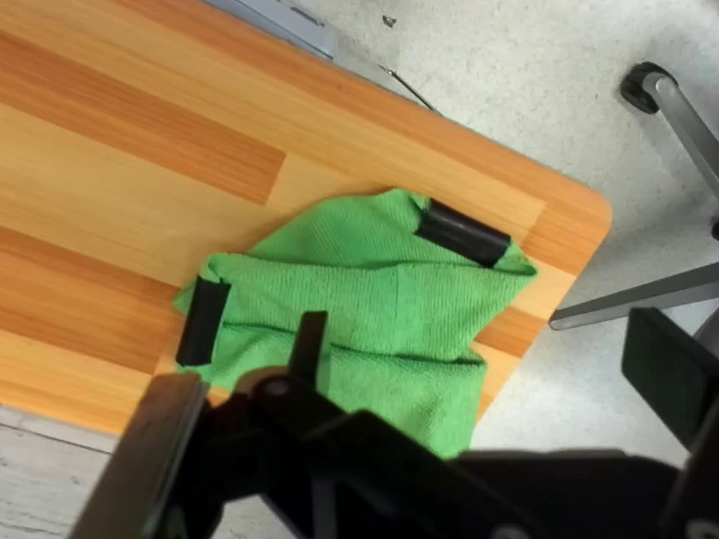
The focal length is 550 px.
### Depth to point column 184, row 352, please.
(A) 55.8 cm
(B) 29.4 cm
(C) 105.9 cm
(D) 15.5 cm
B

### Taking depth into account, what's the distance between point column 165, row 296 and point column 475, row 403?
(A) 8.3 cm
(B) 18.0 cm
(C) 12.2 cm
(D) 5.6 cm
B

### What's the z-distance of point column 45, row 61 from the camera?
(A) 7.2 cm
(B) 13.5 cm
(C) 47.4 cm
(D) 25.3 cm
D

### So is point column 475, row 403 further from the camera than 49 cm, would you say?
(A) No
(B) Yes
A

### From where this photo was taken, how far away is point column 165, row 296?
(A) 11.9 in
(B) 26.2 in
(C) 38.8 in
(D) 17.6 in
A

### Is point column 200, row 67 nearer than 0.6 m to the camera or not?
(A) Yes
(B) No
A

